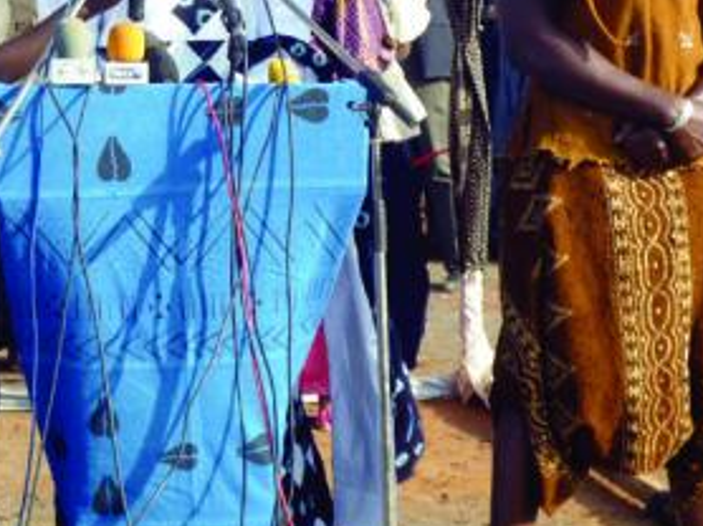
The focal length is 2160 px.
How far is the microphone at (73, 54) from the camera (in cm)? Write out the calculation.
Edges: (73, 15), (73, 84)
Actual span parallel to the image plane ~ 14.2 cm
Span in pixels = 84 - 15 = 69 px
Distance = focal length * actual span / span in pixels = 2160 * 14.2 / 69 = 444.5 cm
